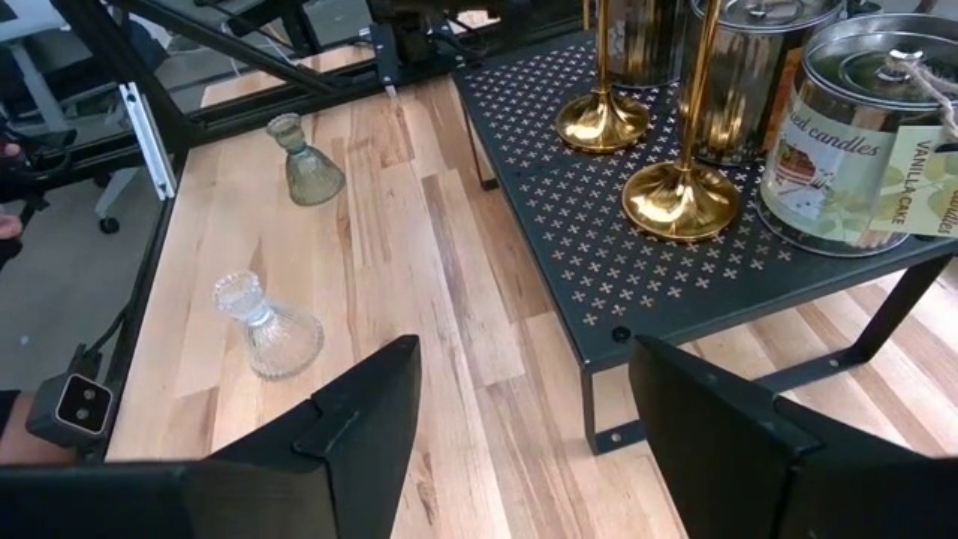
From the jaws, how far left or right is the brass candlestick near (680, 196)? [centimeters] right 10.0 centimeters
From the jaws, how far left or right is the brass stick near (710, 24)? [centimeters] right 8.9 centimeters
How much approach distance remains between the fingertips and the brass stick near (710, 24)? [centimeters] 14.6 centimeters
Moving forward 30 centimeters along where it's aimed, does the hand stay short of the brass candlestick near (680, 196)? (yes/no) no
